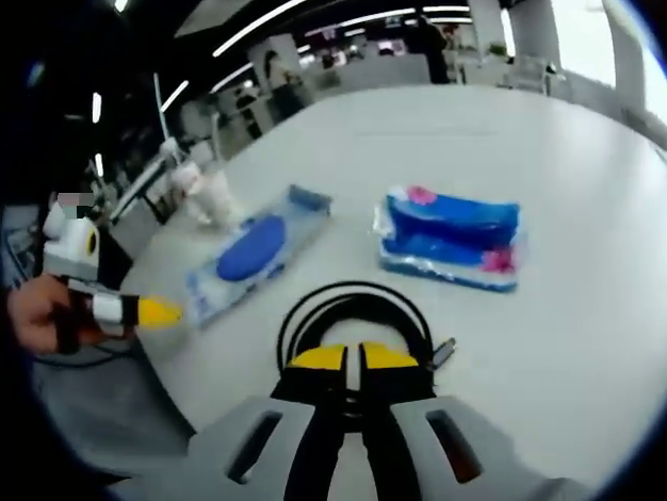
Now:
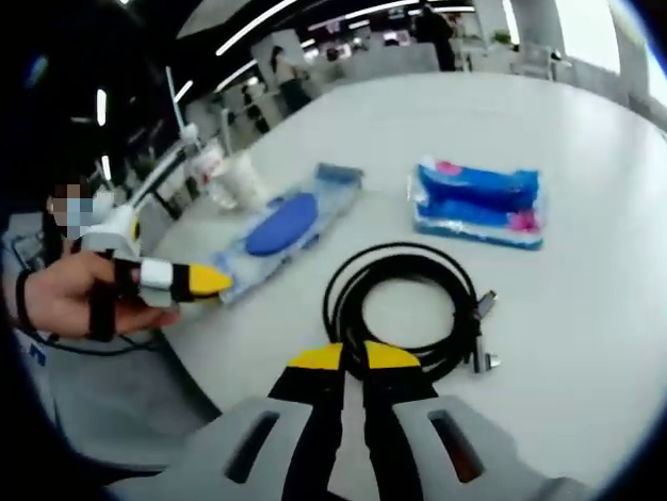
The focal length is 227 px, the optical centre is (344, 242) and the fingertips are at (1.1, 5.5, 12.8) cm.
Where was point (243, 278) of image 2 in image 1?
[211, 303]
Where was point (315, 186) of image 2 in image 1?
[286, 209]
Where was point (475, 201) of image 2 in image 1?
[447, 237]
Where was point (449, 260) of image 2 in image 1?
[407, 307]
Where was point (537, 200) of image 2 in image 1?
[515, 237]
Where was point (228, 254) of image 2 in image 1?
[200, 274]
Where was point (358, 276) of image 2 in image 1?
[314, 314]
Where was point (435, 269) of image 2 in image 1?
[391, 314]
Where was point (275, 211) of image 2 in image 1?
[245, 234]
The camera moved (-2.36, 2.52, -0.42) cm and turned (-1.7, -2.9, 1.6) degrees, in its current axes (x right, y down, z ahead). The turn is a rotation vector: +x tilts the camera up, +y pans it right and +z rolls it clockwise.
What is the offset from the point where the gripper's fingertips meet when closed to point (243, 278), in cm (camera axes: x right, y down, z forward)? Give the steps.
In image 1: (211, 303)
Lens distortion: too large to triangulate
Depth by eye ≈ 22.2 cm
Right of the camera ≈ -10.8 cm
Down from the camera ≈ 3.8 cm
From the fingertips = (right, down, depth) − fingertips = (-10.8, 3.8, 22.2) − (1.1, 5.5, 12.8) = (-11.9, -1.7, 9.4) cm
Would the fingertips close on that exact spot? no
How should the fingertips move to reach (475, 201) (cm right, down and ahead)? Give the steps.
In image 1: (447, 237)
Lens distortion: too large to triangulate
Depth by eye ≈ 18.5 cm
Right of the camera ≈ 12.3 cm
Down from the camera ≈ -3.8 cm
From the fingertips = (right, down, depth) − fingertips = (12.3, -3.8, 18.5) − (1.1, 5.5, 12.8) = (11.2, -9.3, 5.7) cm
Would the fingertips close on that exact spot? no
